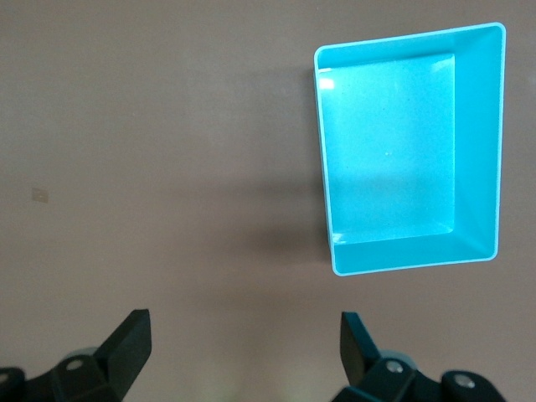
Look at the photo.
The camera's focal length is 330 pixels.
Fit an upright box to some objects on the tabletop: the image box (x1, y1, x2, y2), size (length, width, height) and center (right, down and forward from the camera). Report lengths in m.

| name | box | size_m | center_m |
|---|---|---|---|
| blue plastic bin | [314, 23, 506, 276] | [0.323, 0.236, 0.093] | [0.203, -0.067, 0.491] |

